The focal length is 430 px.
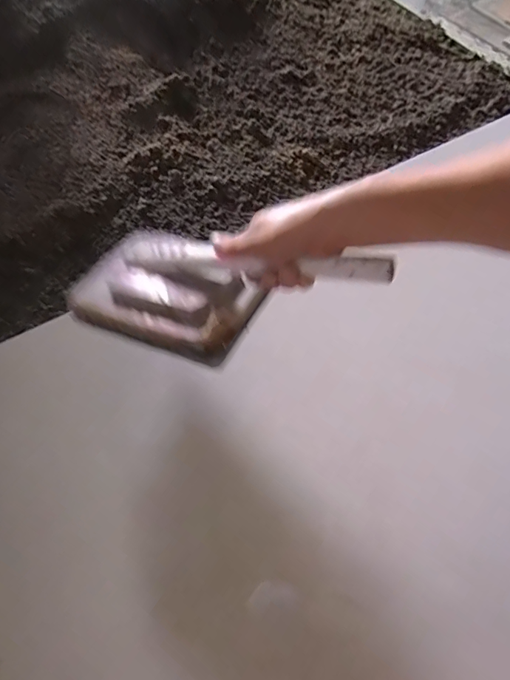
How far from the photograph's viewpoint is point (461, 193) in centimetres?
32.8

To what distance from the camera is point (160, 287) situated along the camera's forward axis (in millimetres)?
505

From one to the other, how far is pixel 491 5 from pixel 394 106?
646 mm

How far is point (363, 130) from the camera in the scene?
3.110 feet

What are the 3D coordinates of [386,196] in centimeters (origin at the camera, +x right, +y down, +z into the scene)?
(10.6, -11.6, 34.9)

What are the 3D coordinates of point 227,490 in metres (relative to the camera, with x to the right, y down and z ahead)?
(-0.039, 0.213, 0.610)

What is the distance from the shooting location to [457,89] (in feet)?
3.463

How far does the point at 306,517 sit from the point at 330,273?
39.7cm

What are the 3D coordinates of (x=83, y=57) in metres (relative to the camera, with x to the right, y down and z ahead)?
(-0.381, -0.628, 0.958)

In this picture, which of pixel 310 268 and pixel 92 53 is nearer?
pixel 310 268

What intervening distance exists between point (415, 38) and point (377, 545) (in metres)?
1.269

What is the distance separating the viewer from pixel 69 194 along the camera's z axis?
78.8cm

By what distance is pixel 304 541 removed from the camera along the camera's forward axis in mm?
615

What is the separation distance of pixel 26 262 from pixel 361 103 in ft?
2.681

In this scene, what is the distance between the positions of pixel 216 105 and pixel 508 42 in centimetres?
86.5

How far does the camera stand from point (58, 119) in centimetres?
88.1

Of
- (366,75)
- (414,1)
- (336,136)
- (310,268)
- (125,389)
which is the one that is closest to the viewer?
(310,268)

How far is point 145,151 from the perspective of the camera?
835mm

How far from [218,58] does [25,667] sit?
1.158 meters

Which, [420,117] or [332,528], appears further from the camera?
[420,117]

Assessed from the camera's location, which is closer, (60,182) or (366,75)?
(60,182)

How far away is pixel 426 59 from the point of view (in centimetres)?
113.1

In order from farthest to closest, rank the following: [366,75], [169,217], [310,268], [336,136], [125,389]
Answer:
[366,75] > [336,136] > [169,217] > [125,389] > [310,268]
